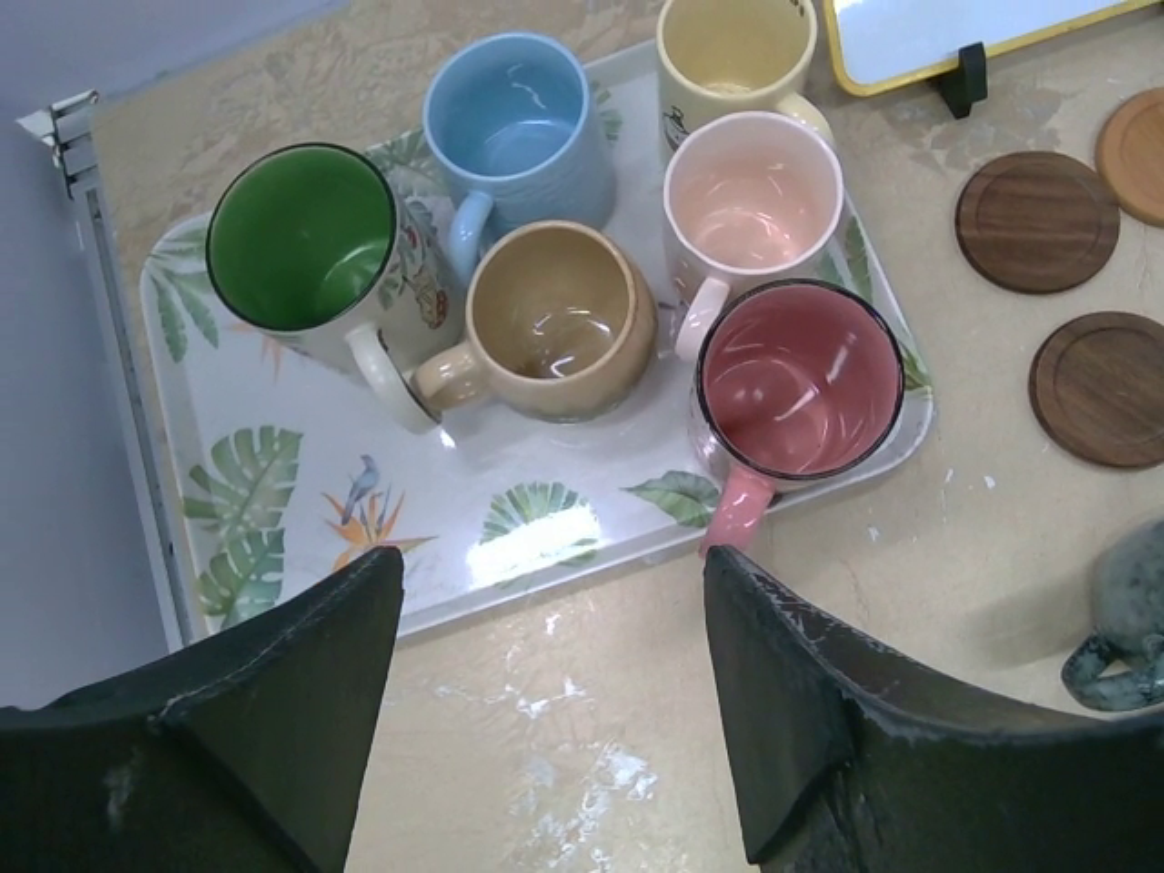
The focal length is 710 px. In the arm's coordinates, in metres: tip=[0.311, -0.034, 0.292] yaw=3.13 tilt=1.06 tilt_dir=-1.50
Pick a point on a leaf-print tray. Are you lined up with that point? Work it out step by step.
Leaf-print tray: pixel (502, 504)
Where the gripper would land if it went straight down: (640, 588)
Offset right in the image ≈ -0.082 m
Offset up in the image ≈ 0.049 m
Image right, in the arm's axes = (cos(yaw), sin(yaw)) = (cos(3.13), sin(3.13)) = (-1.000, 0.012)
Image up, in the arm's axes = (-sin(yaw), cos(yaw)) = (-0.012, -1.000)
Move = offset right * image right + offset up * image up = -0.082 * (-1.000, 0.012) + 0.049 * (-0.012, -1.000) = (0.081, -0.050) m
Target = tip + move = (0.311, -0.034) + (0.081, -0.050) = (0.392, -0.084) m
Distance to move = sqrt(0.081^2 + (-0.050)^2) = 0.095 m
Lined up (within 0.02 m)? 0.095 >= 0.02, so no
